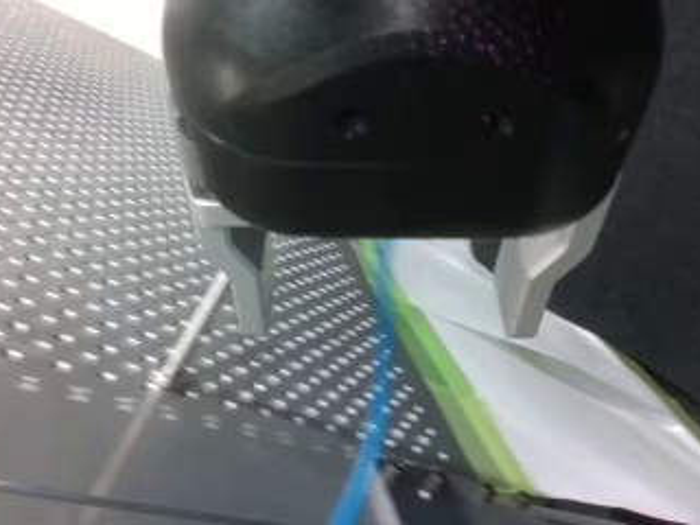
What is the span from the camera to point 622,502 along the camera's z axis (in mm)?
472

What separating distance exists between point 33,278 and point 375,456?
0.644ft

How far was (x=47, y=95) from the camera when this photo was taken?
54.6cm

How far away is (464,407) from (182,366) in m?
0.223

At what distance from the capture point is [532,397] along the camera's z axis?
553 millimetres

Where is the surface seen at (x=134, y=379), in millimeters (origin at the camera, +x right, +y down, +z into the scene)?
(-99, 54, 302)

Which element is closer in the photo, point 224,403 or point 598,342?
point 224,403

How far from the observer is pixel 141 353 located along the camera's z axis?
0.321m

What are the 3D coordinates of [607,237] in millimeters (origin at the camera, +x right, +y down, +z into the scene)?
(332, -32, 867)

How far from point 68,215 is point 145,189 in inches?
3.80

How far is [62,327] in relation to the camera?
1.007ft

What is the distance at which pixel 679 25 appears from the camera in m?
0.793

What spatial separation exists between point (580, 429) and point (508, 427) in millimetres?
112

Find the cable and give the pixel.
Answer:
(379, 370)

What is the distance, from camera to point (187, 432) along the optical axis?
0.957 ft

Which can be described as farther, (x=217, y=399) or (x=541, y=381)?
(x=541, y=381)

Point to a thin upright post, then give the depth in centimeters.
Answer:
(204, 311), 30.2 centimeters

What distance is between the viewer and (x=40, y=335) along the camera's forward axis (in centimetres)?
29.4

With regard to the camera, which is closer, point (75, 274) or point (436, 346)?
point (75, 274)
